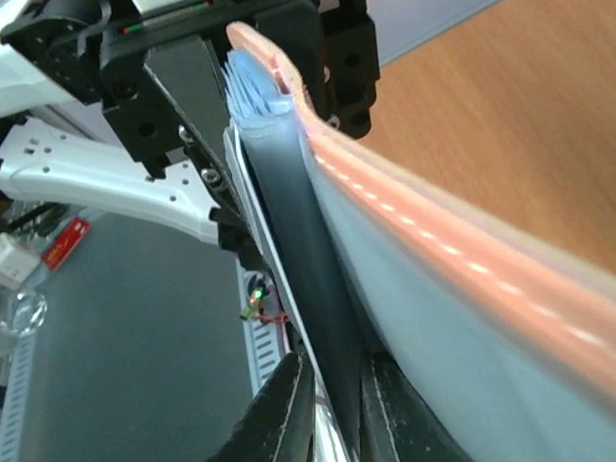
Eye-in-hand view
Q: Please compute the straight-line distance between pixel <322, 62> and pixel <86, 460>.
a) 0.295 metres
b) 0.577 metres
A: b
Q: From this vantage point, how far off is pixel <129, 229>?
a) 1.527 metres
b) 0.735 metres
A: b
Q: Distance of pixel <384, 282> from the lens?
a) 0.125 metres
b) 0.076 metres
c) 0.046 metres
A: b
